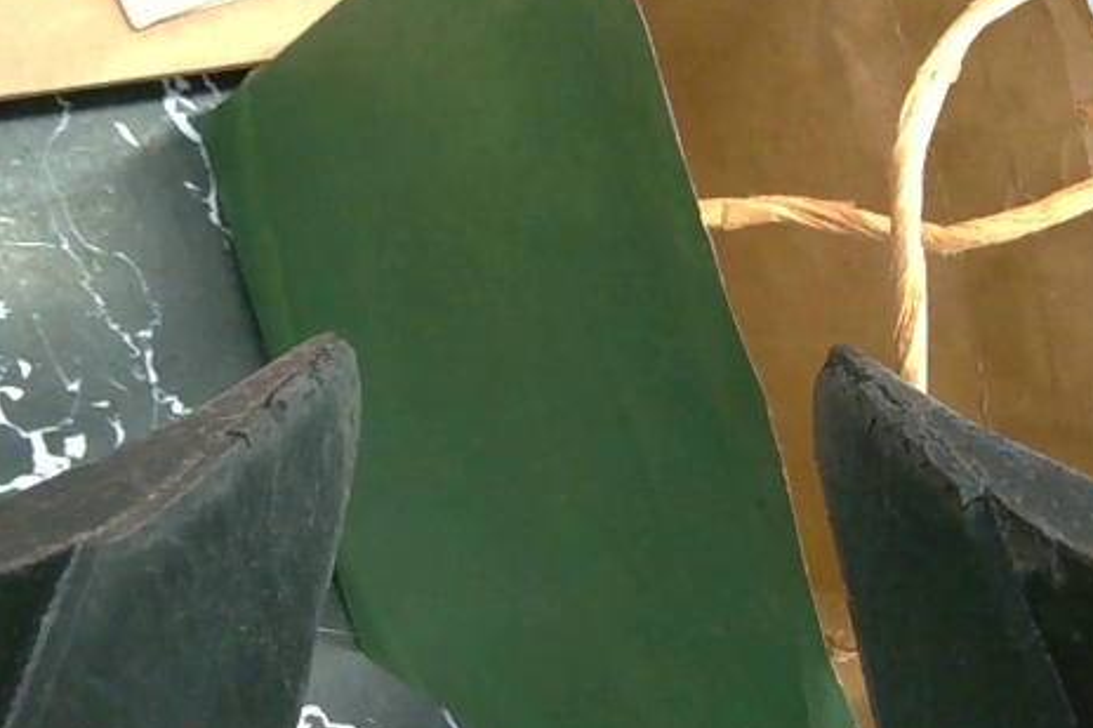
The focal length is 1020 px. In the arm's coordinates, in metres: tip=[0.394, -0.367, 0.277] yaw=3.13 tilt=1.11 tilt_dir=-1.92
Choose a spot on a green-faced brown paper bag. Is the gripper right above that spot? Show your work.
Green-faced brown paper bag: pixel (634, 43)
Where the gripper would land: (193, 369)
Error right in the image ≈ 0.008 m
Error up in the image ≈ 0.050 m
Image right, in the arm's axes = (cos(yaw), sin(yaw)) = (cos(3.13), sin(3.13)) = (-1.000, 0.012)
Image up, in the arm's axes = (-sin(yaw), cos(yaw)) = (-0.012, -1.000)
Move = error right × image right + error up × image up = 0.008 × (-1.000, 0.012) + 0.050 × (-0.012, -1.000) = (-0.009, -0.050) m
New position = tip + move = (0.394, -0.367) + (-0.009, -0.050) = (0.385, -0.417) m
Length of the move = √((-0.009)² + (-0.050)²) = 0.051 m
Lined up (within 0.02 m)? 0.051 ≥ 0.02, so no
